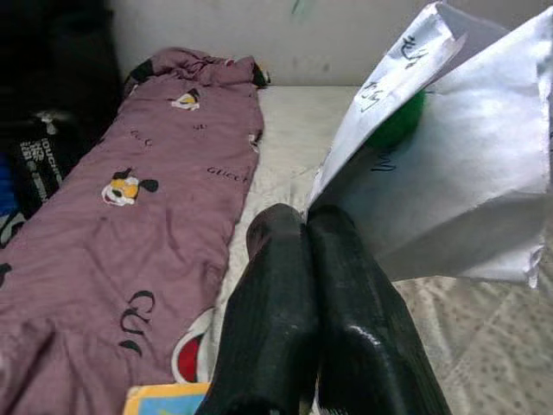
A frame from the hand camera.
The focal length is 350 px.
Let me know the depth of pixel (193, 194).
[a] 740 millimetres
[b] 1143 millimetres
a
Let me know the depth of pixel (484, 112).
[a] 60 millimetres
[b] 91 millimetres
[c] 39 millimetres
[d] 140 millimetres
b
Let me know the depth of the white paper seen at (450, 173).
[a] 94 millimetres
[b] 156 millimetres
a
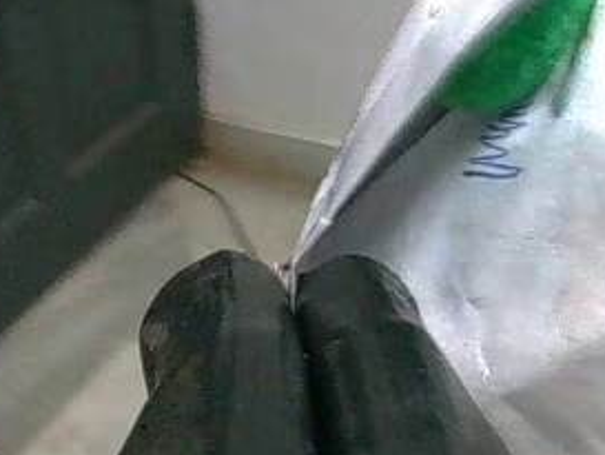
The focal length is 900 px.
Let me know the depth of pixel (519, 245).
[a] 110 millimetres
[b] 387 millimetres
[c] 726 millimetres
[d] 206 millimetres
a
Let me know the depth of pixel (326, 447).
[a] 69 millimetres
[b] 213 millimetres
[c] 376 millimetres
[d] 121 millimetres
a
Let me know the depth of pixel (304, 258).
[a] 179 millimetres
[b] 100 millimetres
b
